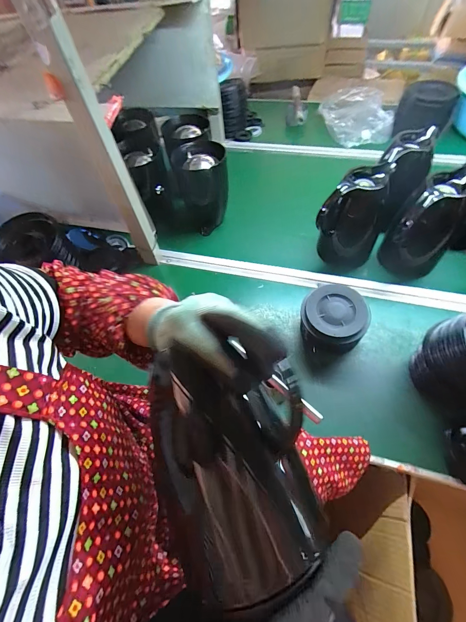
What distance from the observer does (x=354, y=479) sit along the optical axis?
0.427 m

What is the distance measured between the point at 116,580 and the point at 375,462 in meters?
0.409

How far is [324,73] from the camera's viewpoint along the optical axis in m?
1.496

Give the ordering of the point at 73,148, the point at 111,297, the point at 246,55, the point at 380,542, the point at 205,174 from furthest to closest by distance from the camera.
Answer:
the point at 246,55 > the point at 205,174 > the point at 73,148 > the point at 380,542 > the point at 111,297

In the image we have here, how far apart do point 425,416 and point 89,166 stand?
771 mm

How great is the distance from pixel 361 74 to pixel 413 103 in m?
0.891

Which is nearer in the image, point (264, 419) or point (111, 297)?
point (264, 419)

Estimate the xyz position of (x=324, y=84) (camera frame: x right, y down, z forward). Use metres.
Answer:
(0.481, -1.185, 1.517)

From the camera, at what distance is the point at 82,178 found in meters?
0.583

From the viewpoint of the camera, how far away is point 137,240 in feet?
2.298

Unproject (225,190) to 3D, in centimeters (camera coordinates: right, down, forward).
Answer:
(-1.8, -29.8, 71.4)

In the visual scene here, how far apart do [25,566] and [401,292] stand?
70.8cm

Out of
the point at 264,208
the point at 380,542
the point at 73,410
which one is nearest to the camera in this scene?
the point at 73,410

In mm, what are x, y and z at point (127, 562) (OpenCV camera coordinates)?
(-90, 216, 249)

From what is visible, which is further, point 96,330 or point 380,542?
point 380,542

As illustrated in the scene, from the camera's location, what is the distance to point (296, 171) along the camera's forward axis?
0.949m

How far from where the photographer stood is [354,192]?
0.563 m

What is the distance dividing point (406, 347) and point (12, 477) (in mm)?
623

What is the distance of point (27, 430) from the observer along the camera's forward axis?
0.223 metres

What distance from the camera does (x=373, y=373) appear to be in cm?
55.9

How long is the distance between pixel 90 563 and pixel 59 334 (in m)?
0.236

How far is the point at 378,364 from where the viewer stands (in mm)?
563

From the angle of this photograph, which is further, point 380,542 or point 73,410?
point 380,542
